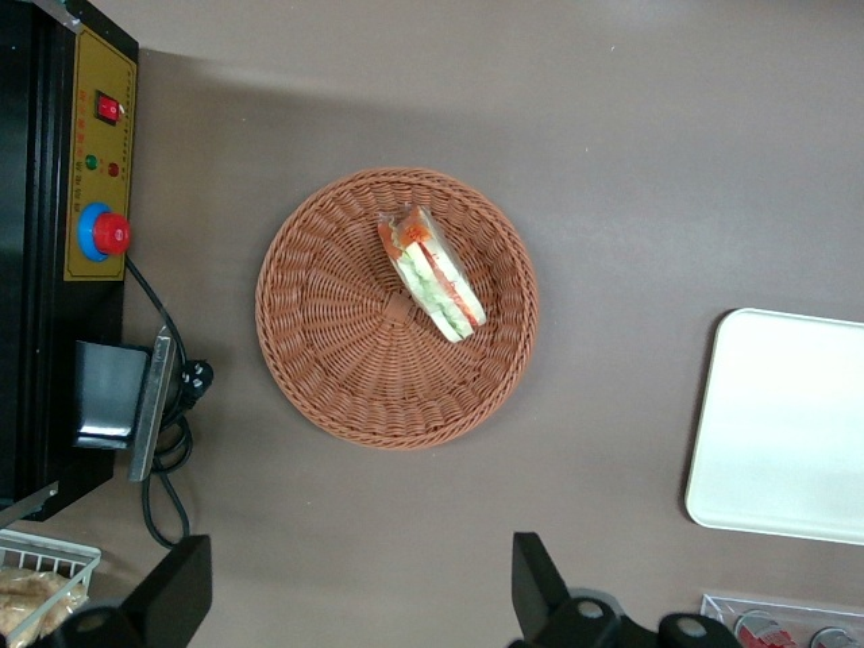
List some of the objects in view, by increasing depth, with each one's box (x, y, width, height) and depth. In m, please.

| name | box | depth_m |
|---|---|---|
| wrapped sandwich | [378, 205, 108, 137] | 0.484 |
| round brown wicker basket | [256, 169, 283, 281] | 0.578 |
| white plastic basket | [0, 529, 101, 114] | 0.601 |
| white rectangular tray | [686, 309, 178, 235] | 0.615 |
| clear plastic bin | [701, 594, 163, 54] | 0.638 |

